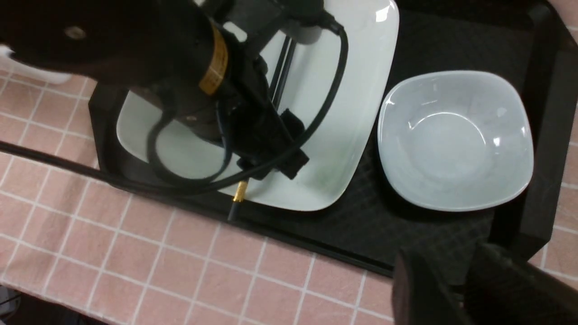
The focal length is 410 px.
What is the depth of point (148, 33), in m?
0.18
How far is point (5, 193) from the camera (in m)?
0.43
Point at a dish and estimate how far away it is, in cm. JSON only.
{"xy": [456, 140], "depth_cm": 39.1}
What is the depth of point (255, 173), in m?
0.29
